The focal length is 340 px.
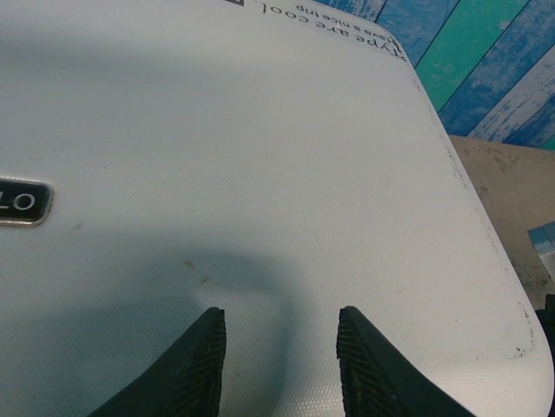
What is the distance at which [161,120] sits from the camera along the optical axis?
0.404 feet

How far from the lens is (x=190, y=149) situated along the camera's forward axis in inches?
4.70

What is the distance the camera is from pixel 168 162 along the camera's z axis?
4.49 inches

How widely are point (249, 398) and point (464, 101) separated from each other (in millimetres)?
619

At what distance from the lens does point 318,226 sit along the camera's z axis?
0.391ft

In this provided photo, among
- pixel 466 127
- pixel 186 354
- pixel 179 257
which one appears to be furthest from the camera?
pixel 466 127

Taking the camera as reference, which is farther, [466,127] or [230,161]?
[466,127]

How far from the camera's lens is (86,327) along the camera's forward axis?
0.269 feet

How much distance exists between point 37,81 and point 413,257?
152 millimetres

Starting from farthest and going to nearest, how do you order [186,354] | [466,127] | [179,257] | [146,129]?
[466,127] → [146,129] → [179,257] → [186,354]

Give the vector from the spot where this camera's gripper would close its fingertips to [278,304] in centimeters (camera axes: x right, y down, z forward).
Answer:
(-0.1, -0.5, 0.4)

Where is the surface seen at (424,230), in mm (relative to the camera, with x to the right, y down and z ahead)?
(58, 9, 135)

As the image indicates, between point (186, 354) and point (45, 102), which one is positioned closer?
point (186, 354)

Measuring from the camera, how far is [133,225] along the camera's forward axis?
9.8cm

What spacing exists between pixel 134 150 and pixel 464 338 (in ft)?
0.419

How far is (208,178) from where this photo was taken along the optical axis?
0.115 m

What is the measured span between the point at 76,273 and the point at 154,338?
0.026 metres

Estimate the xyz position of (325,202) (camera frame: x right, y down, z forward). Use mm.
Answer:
(17, -2, 126)

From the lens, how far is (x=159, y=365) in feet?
0.207

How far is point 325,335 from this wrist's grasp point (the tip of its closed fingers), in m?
0.014

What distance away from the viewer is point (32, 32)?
0.134 metres

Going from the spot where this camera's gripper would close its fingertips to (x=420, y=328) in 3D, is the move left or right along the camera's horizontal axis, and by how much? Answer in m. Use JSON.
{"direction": "right", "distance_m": 0.046}

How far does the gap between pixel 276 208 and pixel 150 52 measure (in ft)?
0.295

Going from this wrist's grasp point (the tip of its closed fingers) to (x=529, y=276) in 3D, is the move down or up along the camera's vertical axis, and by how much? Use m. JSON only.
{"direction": "down", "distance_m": 0.062}

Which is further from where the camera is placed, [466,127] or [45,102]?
[466,127]

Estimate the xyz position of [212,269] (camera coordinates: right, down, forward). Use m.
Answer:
(-0.019, 0.018, 0.098)

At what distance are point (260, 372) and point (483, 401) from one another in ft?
0.244
